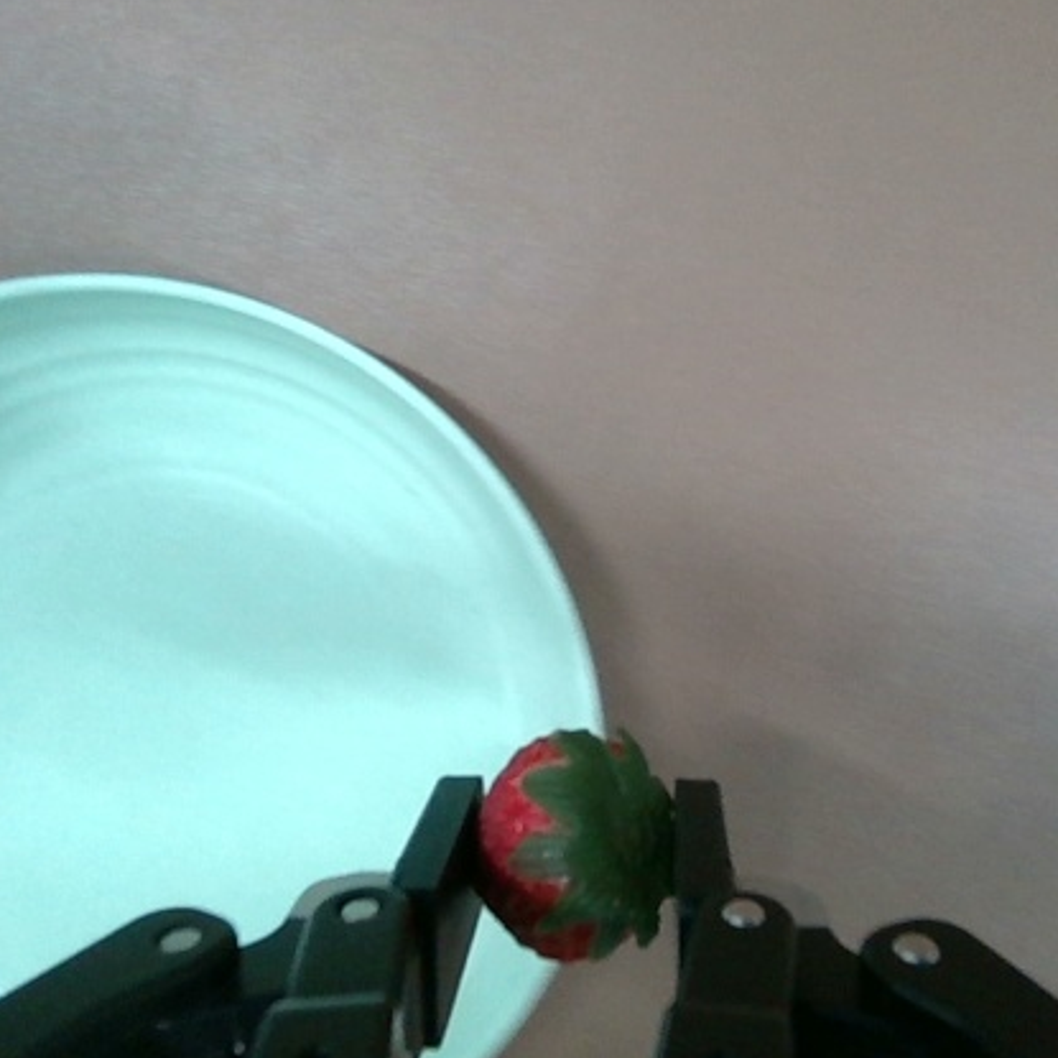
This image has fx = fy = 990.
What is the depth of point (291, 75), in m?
0.214
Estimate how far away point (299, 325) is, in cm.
19.3
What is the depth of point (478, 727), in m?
0.219
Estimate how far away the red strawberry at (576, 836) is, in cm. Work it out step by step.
Physical span ≈ 3.2 cm
Endpoints: (576, 732), (576, 962)
Span in the image = 962 - 732 = 230 px
Distance = focal length * physical span / span in the image = 990 * 3.2 / 230 = 13.8 cm
